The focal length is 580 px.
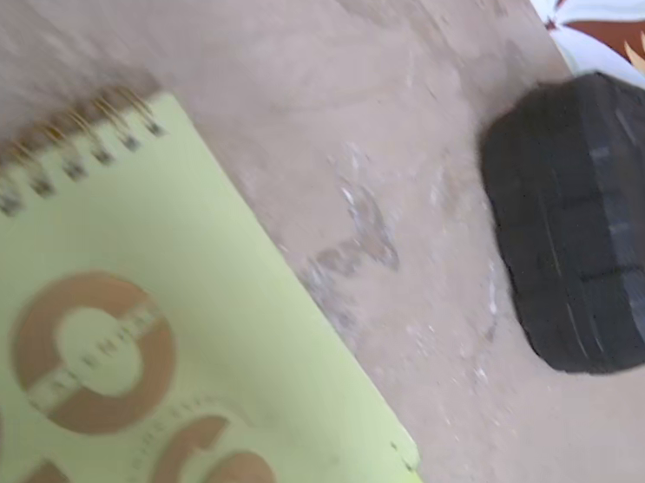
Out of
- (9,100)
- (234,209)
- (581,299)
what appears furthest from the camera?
(581,299)

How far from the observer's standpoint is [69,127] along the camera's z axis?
130 mm

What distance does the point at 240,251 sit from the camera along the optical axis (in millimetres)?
151

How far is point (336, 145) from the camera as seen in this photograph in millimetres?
180

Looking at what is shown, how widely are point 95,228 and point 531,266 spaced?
0.168 meters

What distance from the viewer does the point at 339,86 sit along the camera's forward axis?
18.5 cm

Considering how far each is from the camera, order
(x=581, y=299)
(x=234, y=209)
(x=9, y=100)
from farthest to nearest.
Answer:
(x=581, y=299) > (x=234, y=209) > (x=9, y=100)

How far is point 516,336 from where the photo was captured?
0.748ft

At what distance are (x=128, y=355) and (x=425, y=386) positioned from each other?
101mm

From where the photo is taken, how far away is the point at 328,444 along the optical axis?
0.162m

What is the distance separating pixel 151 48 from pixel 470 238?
0.128m

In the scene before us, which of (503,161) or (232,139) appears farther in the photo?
(503,161)

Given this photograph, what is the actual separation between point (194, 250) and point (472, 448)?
12.5 centimetres

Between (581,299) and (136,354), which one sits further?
(581,299)

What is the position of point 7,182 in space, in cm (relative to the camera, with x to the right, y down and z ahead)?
(-5.7, -0.9, 12.2)

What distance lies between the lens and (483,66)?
25.4 centimetres

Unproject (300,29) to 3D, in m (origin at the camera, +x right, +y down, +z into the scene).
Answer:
(-0.004, -0.056, 0.177)

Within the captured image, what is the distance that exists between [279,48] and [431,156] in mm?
72

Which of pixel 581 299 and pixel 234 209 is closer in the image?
pixel 234 209

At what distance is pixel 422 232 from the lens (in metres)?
0.202

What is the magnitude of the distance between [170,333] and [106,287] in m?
0.017

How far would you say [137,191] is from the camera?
0.445 ft

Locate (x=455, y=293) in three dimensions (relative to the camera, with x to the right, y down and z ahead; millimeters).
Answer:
(50, 19, 209)
